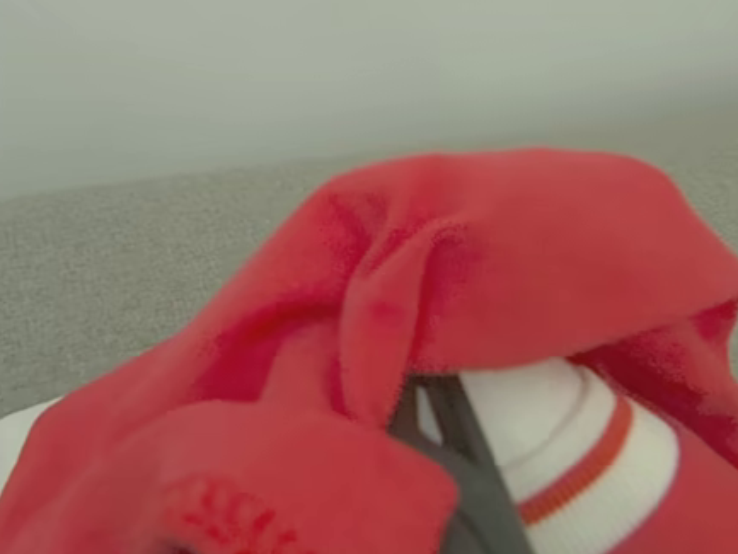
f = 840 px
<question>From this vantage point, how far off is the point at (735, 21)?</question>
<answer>0.508 metres</answer>
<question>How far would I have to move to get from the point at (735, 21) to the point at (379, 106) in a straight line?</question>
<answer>0.218 metres</answer>
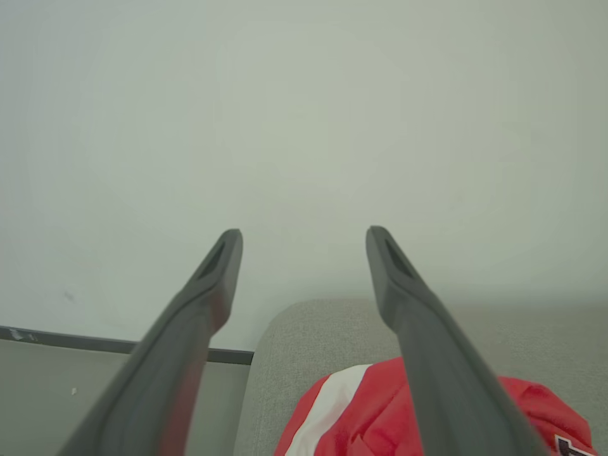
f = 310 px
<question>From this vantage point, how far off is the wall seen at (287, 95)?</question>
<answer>0.408 metres</answer>
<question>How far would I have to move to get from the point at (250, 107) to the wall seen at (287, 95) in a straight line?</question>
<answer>0.054 metres</answer>
